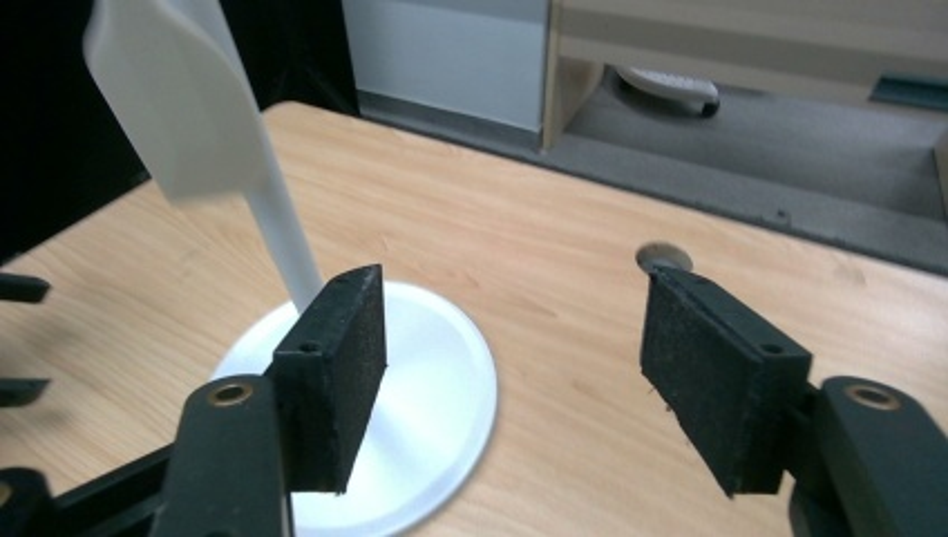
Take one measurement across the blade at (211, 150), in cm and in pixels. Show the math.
Real span ≈ 4.4 cm
Edge pixels: (151, 173), (264, 131)
Span in pixels = √((264 − 151)² + (173 − 131)²) = 121 px
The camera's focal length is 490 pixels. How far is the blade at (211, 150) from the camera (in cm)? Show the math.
Depth = focal length × real span ÷ span in pixels = 490 × 4.4 ÷ 121 = 17.8 cm
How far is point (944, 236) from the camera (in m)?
1.340
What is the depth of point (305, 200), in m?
0.519
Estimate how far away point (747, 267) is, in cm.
42.8
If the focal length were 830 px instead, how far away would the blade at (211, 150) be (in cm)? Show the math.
Depth = focal length × real span ÷ span in pixels = 830 × 4.4 ÷ 121 = 30.2 cm
